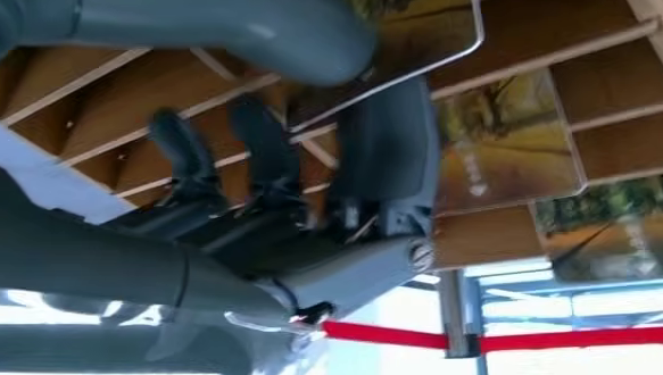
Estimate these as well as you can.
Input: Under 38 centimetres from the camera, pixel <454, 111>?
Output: yep
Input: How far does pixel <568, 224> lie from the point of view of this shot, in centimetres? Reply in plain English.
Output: The z-distance from the camera to pixel <568, 224> is 17.3 centimetres.
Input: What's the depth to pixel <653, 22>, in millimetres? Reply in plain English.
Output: The z-distance from the camera to pixel <653, 22> is 111 millimetres.
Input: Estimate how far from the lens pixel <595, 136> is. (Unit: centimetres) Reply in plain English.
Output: From the viewpoint of this photo, pixel <595, 136> is 15.8 centimetres away.
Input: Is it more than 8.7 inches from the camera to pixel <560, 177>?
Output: nope
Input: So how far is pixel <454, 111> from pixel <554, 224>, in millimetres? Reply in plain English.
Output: The actual distance between pixel <454, 111> and pixel <554, 224> is close to 61 millimetres.
